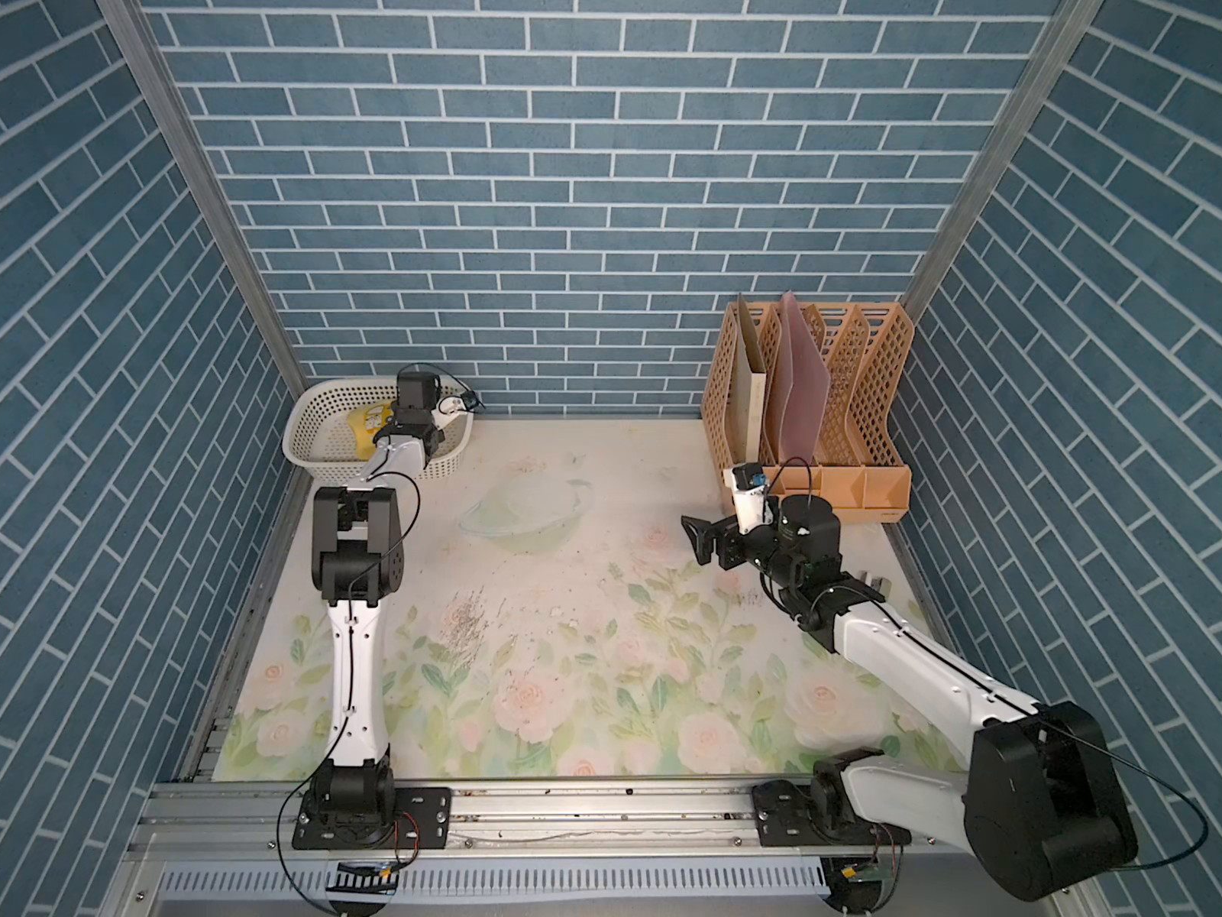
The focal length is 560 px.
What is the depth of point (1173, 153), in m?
0.61
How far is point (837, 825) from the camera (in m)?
0.68
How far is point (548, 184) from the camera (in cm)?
88.7
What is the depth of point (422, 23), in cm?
73.1
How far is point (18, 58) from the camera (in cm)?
58.0
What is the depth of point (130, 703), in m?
0.73
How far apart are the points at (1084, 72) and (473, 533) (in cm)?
109.7
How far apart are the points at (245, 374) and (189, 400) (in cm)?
17.4
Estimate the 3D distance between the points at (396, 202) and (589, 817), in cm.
96.4
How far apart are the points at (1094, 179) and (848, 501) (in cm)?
56.6
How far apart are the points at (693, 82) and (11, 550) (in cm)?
98.7
